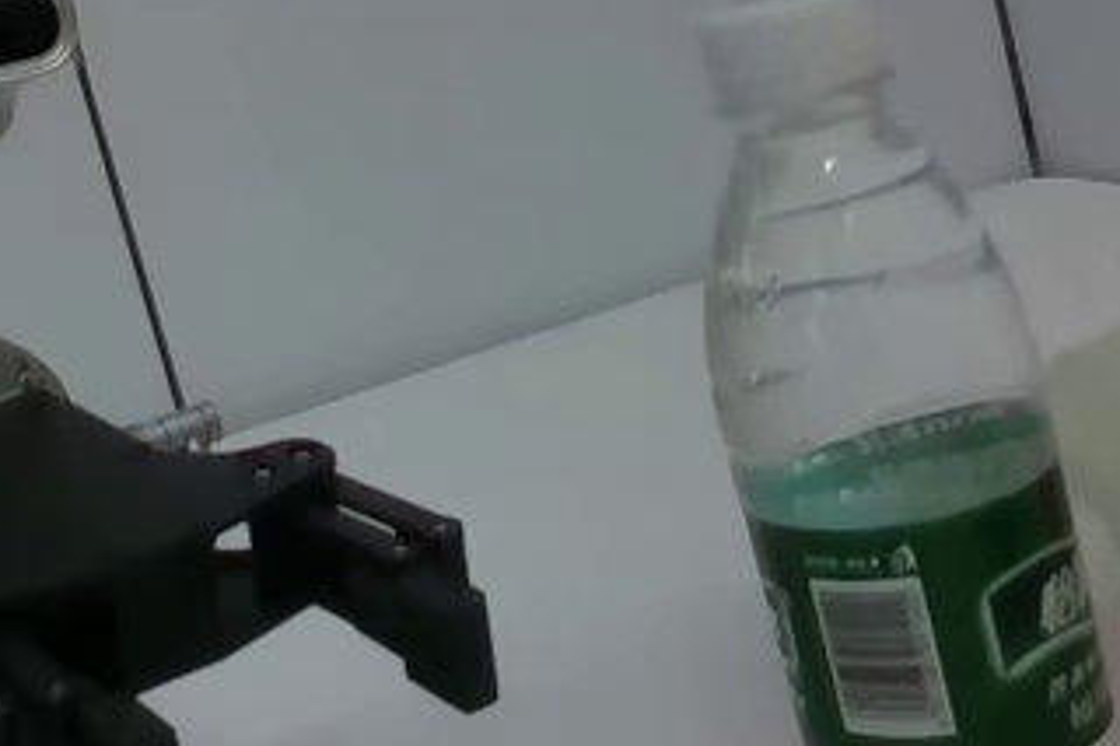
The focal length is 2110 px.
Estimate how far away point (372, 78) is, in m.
0.894
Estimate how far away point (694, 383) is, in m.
0.782
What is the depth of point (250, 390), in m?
0.896
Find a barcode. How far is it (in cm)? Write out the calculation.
Location: (890, 677)
Opposite edges: (866, 584), (902, 737)
Size in the image = sqrt((902 - 866)^2 + (737 - 584)^2) = 157 px
Actual size: about 3.0 cm
Distance from the camera = focal length * actual size / size in the image = 2110 * 3.0 / 157 = 40.3 cm
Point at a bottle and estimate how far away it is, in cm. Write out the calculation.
Location: (873, 362)
Opposite edges: (740, 492), (1049, 414)
Size in the image = sqrt((1049 - 740)^2 + (492 - 414)^2) = 319 px
Actual size: about 5.7 cm
Distance from the camera = focal length * actual size / size in the image = 2110 * 5.7 / 319 = 37.7 cm
